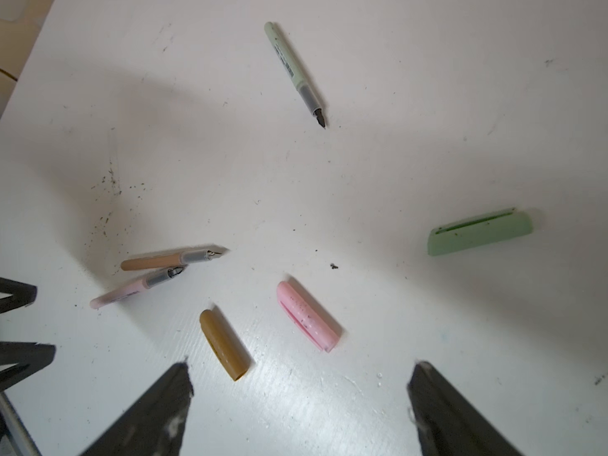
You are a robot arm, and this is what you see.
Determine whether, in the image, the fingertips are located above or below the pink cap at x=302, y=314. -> below
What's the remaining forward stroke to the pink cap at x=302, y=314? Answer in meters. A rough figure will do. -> 0.09 meters
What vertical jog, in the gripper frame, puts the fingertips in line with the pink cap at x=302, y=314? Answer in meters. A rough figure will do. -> down 0.06 meters
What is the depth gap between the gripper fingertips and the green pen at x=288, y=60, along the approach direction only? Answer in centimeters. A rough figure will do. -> 23 centimeters
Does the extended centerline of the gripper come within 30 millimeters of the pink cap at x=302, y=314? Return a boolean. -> false
